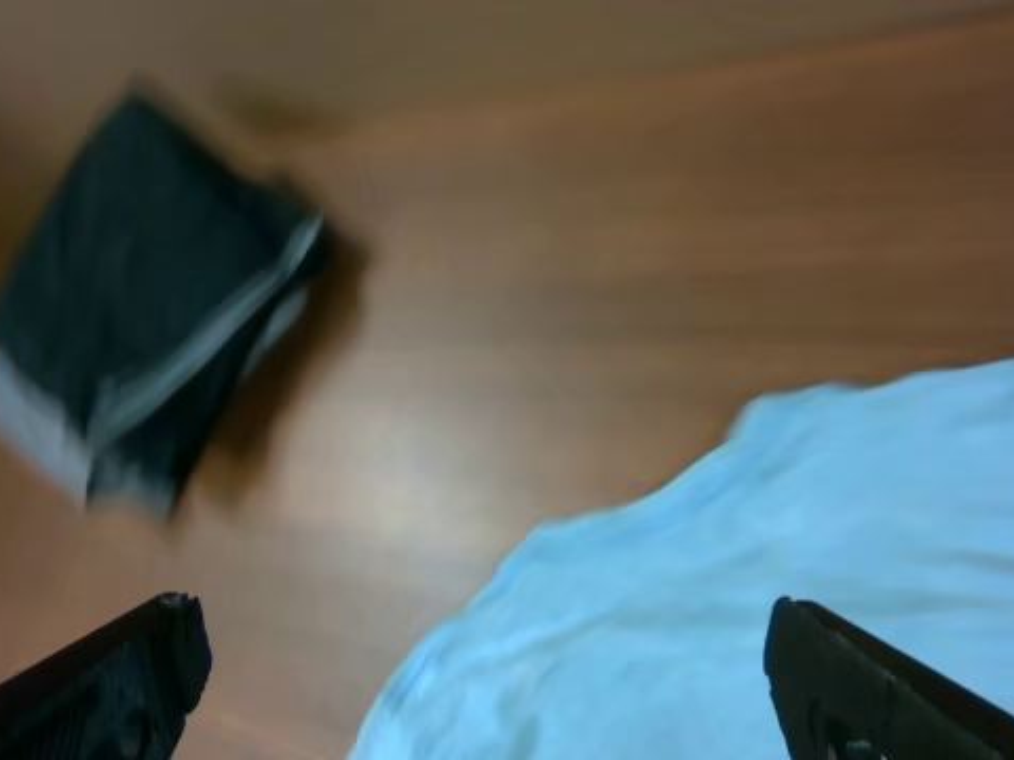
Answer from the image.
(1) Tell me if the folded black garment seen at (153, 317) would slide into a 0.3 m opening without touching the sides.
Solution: yes
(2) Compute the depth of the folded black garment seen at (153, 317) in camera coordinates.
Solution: Depth: 51.5 cm.
